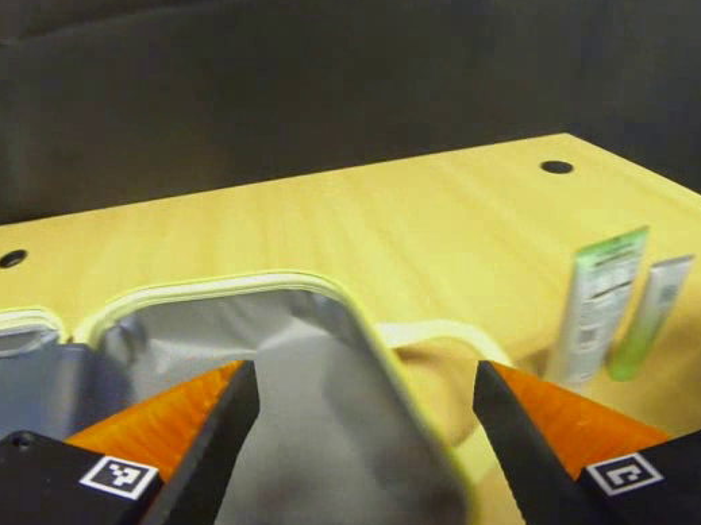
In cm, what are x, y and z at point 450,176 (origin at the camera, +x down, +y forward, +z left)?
(-14.9, 64.4, -15.6)

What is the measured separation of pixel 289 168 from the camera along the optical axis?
67.1 cm

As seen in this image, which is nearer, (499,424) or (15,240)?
(499,424)

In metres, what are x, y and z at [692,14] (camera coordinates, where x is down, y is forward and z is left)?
(-0.552, 0.550, -0.739)

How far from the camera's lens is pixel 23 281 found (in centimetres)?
47.6

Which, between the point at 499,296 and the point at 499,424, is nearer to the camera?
the point at 499,424

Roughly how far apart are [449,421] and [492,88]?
1.952 ft

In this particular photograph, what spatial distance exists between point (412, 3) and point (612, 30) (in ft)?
1.344

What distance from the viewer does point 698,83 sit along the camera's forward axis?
2.237 ft

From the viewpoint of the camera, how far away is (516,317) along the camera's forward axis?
1.265 ft

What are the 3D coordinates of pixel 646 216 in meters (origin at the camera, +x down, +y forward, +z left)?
(-0.052, 0.488, -0.402)

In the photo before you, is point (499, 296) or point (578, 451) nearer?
point (578, 451)

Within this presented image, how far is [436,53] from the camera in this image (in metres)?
0.573

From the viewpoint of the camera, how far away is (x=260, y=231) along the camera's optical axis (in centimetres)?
56.5

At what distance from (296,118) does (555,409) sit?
0.600 meters

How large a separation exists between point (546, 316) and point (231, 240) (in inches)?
15.45

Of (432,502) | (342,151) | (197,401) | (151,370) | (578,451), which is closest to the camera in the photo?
(578,451)

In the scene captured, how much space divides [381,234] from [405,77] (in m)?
0.288

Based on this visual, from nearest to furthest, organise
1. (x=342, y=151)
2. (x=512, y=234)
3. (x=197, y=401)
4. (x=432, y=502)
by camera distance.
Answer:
(x=197, y=401) < (x=432, y=502) < (x=512, y=234) < (x=342, y=151)

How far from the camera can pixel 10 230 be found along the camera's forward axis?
595mm

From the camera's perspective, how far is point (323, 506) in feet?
0.808

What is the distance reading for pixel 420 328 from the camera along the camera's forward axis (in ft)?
1.078

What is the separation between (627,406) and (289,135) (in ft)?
1.941
